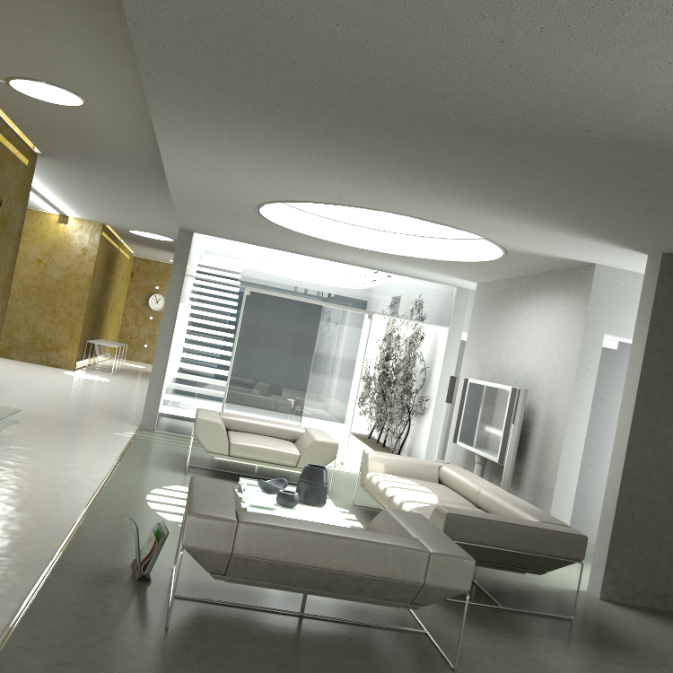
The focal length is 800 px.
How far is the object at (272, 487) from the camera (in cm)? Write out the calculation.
Endpoints: (258, 485), (288, 483)
Physical span ≈ 24.8 cm
Span in pixels = √((288 − 258)² + (485 − 483)²) = 30 px
Depth = focal length × physical span ÷ span in pixels = 800 × 24.8 ÷ 30 = 661.3 cm
